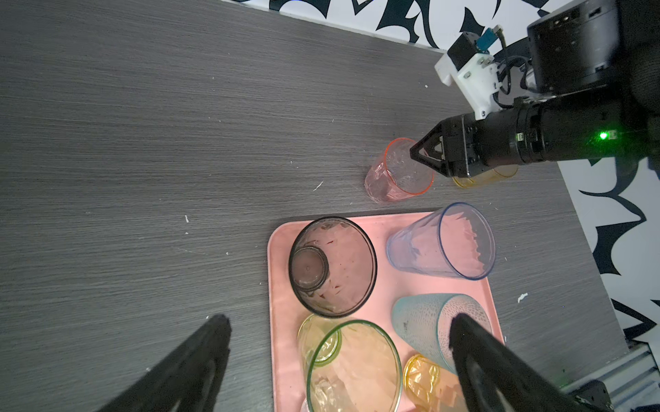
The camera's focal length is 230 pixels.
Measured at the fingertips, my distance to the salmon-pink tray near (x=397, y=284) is 306 mm.
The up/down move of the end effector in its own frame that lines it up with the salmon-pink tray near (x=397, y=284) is 198 mm down.
